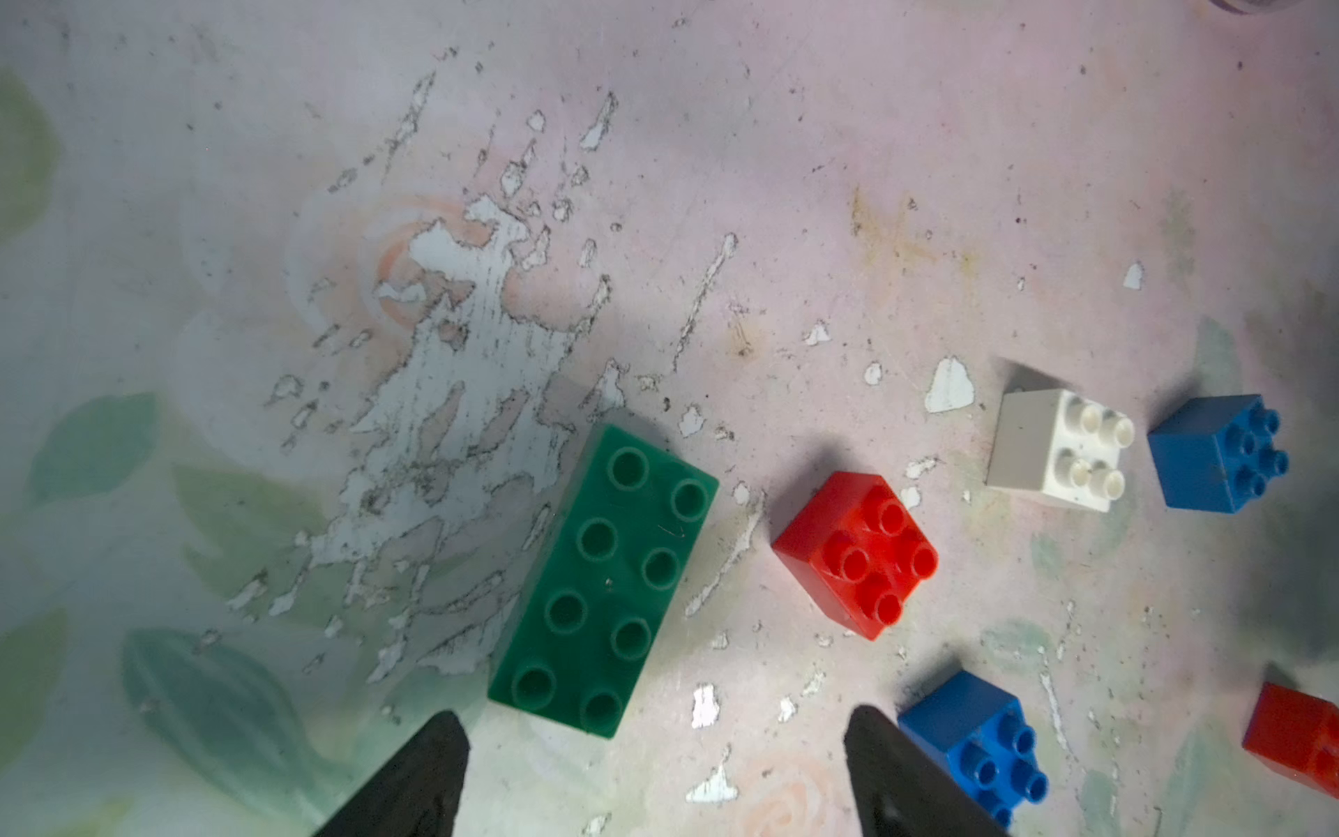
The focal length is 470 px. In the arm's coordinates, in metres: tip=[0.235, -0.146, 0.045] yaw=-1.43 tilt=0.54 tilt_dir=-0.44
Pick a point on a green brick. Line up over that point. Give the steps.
Green brick: pixel (605, 579)
Where the gripper would land: (635, 677)
Offset right in the picture ~ -0.007 m
Offset up in the picture ~ 0.022 m
Picture right, in the arm's axes = (cos(yaw), sin(yaw)) = (cos(-1.43), sin(-1.43)) = (0.140, -0.990)
Picture up, in the arm's axes = (-sin(yaw), cos(yaw)) = (0.990, 0.140)
Move = offset right * picture right + offset up * picture up = -0.007 * (0.140, -0.990) + 0.022 * (0.990, 0.140) = (0.021, 0.010) m
New position = tip + move = (0.235, -0.146) + (0.021, 0.010) = (0.256, -0.136) m
Length of the move = sqrt(0.021**2 + 0.010**2) = 0.023 m
Lined up before the move (within 0.02 m)? 0.023 >= 0.02, so no
